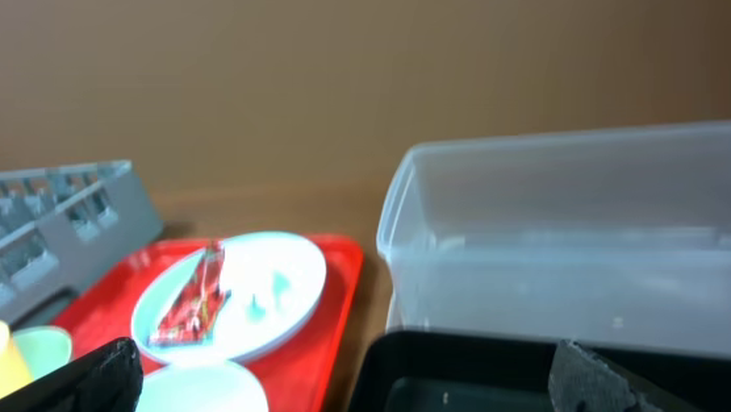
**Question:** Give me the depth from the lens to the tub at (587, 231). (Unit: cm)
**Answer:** Somewhere near 41.8 centimeters.

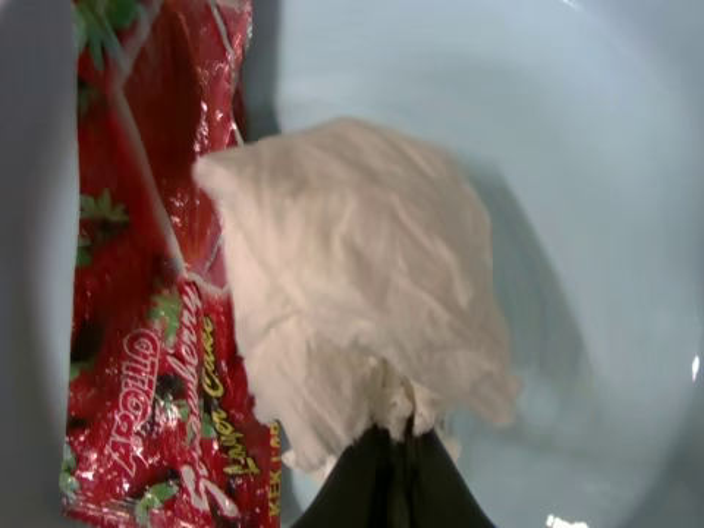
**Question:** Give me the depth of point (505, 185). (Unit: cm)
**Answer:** Somewhere near 9.5 centimeters.

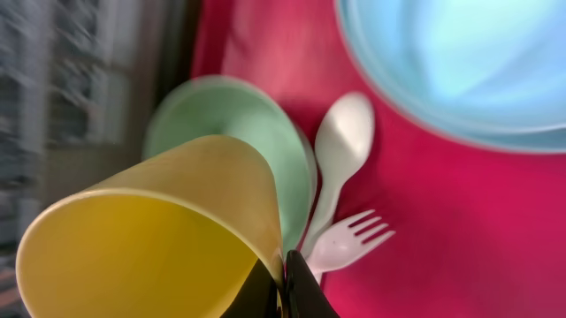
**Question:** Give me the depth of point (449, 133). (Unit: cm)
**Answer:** Somewhere near 14.1 centimeters.

